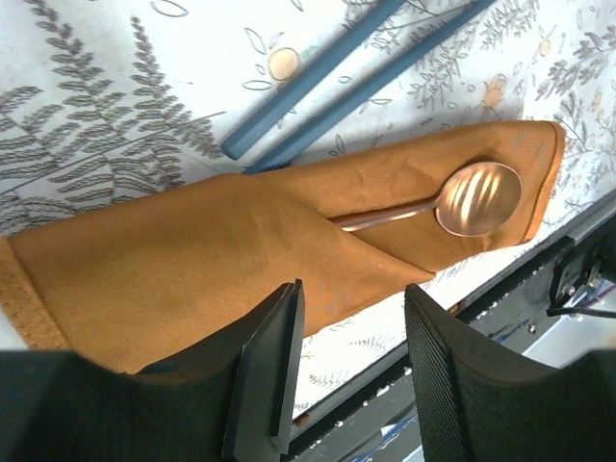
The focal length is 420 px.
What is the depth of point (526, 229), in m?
0.266
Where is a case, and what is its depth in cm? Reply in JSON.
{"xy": [188, 261], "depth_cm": 14.3}
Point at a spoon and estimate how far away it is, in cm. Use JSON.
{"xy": [478, 199], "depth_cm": 23.0}
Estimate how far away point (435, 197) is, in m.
0.218
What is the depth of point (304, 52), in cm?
15.3
